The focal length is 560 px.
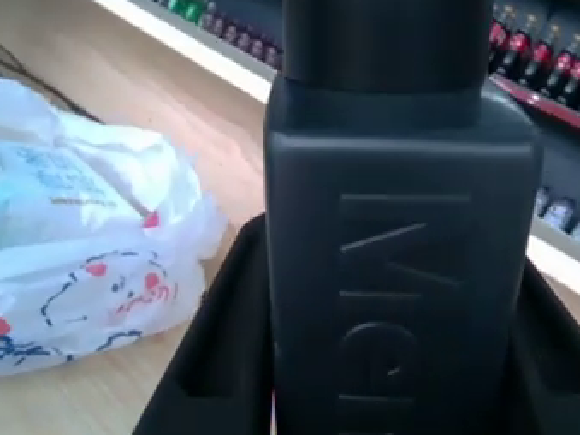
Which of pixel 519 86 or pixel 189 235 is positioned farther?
pixel 519 86

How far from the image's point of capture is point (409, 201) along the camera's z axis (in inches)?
2.70

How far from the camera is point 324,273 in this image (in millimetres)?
74

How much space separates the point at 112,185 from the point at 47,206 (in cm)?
6.9

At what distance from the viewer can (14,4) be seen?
87.1cm

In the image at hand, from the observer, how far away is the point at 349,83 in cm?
7.6

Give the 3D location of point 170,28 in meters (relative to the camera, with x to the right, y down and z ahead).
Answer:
(-0.121, -0.192, 0.591)

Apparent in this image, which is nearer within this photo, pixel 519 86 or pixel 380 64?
pixel 380 64

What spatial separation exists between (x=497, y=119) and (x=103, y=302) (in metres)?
0.26

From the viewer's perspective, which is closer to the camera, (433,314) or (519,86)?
(433,314)

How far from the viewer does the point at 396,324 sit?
0.251 feet

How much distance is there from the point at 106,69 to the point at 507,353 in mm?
752

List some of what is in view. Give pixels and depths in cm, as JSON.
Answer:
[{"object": "bag", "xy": [7, 266], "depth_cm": 26.0}, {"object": "black bottle", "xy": [392, 266], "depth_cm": 7.3}]

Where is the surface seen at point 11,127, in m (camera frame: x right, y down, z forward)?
(-0.204, -0.065, 0.429)

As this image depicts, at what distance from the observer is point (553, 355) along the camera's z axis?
8.6 cm

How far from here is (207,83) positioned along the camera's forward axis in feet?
2.14

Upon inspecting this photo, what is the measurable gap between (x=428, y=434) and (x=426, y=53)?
57 mm

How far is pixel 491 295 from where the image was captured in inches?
2.90
